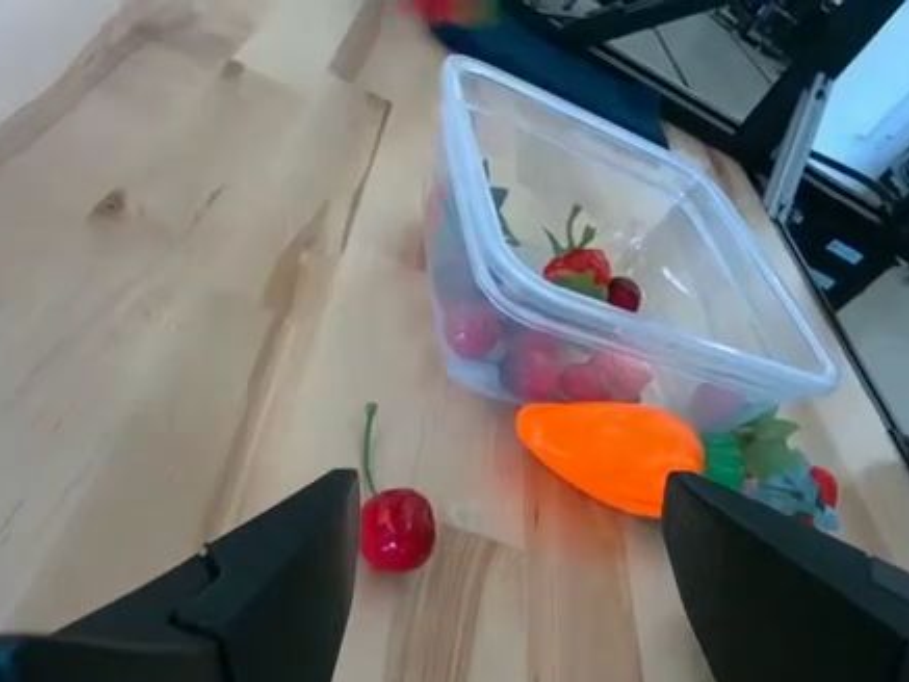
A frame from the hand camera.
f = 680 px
Tell me the sideways distance I'd have to cover to line up with the small red cherry at (396, 529).
=> Left: 2.5cm.
The small red cherry at (396, 529) — how far ahead of the fingertips along the approach axis?
=> 5.0cm.
how about the small red cherry at (396, 529), up or down from the gripper's centerline in the gripper cam?
=> Down.
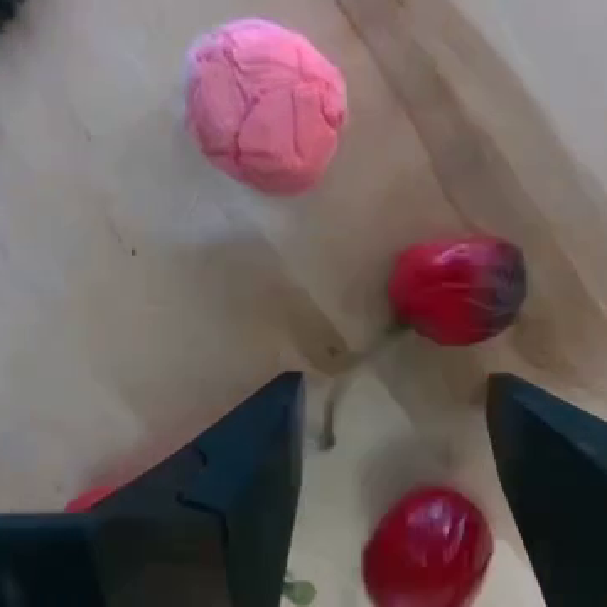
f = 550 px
Tell me the sideways distance I'd have to cover to line up with the stemmed berry at (457, 287).
=> Right: 0.6cm.
how about the stemmed berry at (457, 287), up or down from the gripper's centerline in the gripper cam?
=> Up.
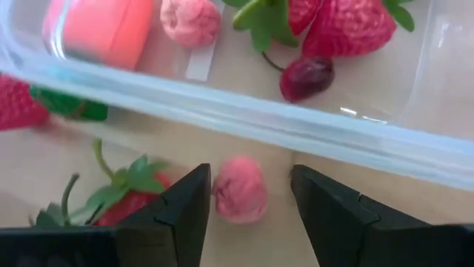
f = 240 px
Tell me the sideways distance I'd have to cover to line up with the small pink berry at (241, 189).
=> Left: 0.8cm.
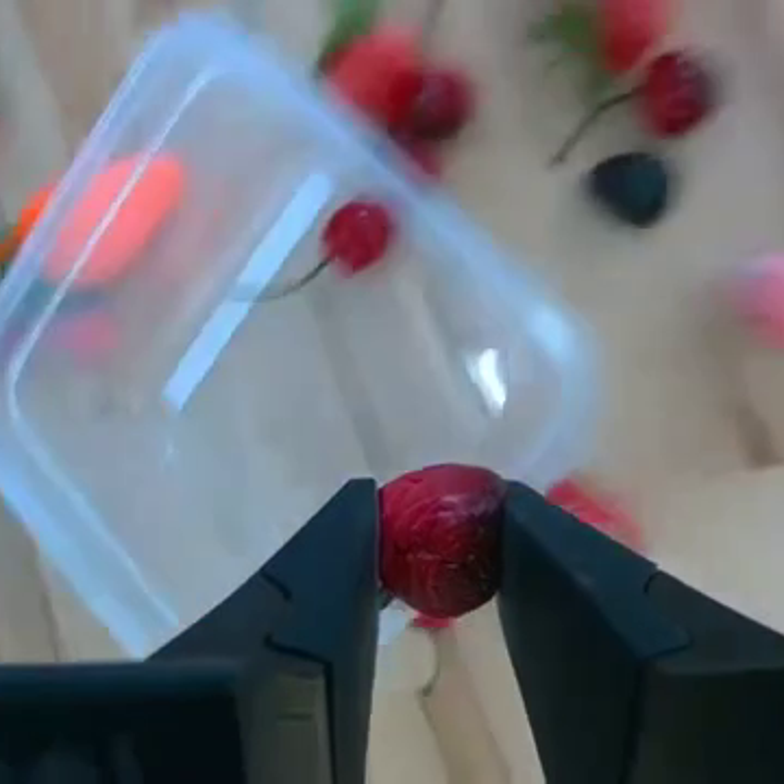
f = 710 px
Tell me the sideways distance I'd have to cover to line up with the small dark red round berry at (443, 536).
=> Left: 0.3cm.
